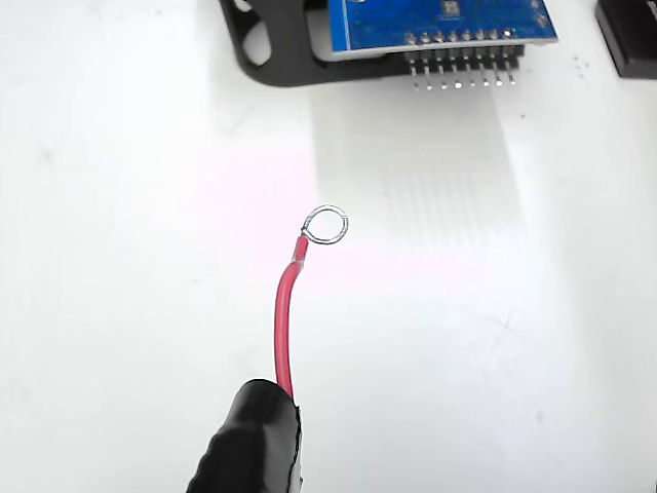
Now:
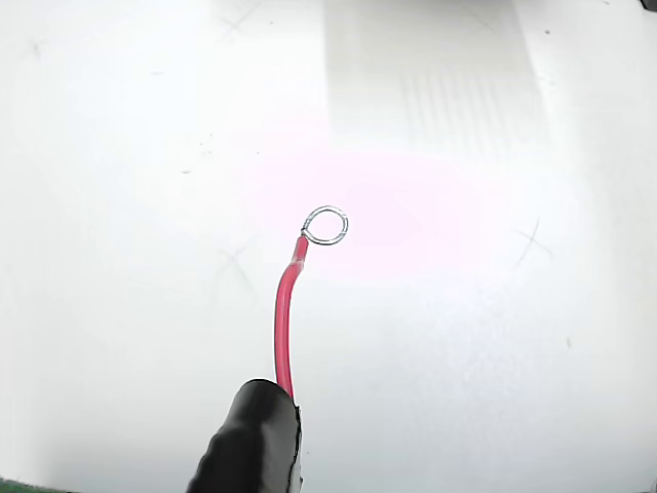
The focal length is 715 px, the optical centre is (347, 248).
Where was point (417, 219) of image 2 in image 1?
[400, 313]
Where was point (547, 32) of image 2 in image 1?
[523, 116]
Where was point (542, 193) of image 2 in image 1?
[514, 281]
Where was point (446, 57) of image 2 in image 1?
[426, 151]
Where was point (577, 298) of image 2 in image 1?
[545, 377]
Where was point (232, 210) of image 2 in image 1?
[237, 311]
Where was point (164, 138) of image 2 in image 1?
[173, 243]
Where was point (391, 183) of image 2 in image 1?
[377, 280]
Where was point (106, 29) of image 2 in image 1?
[113, 133]
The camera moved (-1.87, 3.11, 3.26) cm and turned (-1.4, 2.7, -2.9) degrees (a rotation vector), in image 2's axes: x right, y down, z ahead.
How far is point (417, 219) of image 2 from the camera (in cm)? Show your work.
Same point in image 1: (400, 313)
Lens distortion: small
With the camera's turn undone = (400, 313) rotated by (1.4, -2.7, 2.9) degrees = (363, 297)
Shift in y = 297 - 219 = 78 px
Pixels from centre = 297 - 248 = 49 px
Depth = (focal length × move down - pixels from centre × move ahead) / shift = (715 × 3.11 - 49 × 3.26) / 78 = (2223.65 - 159.74) / 78 = 2063.91 / 78 = 26.5 cm
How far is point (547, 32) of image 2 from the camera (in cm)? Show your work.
Same point in image 1: (523, 116)
Lens distortion: too large to triangulate
Depth by eye ≈ 30.1 cm
